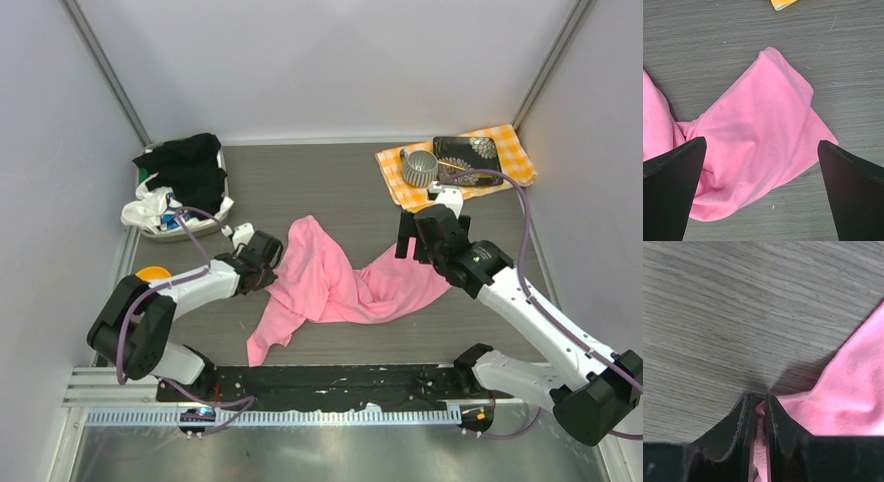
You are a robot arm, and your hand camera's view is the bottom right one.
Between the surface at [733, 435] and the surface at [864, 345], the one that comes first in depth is the surface at [733, 435].
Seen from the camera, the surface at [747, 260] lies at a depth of one hundred thirty-two millimetres.
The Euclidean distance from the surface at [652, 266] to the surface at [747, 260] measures forty-six millimetres.
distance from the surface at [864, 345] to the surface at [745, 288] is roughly seventy-two millimetres
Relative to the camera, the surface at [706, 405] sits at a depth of one hundred forty-eight millimetres.
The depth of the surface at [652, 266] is one hundred twenty-six millimetres.
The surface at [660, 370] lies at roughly one hundred forty millimetres from the camera.
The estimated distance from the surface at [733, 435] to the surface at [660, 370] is seventy-two millimetres.
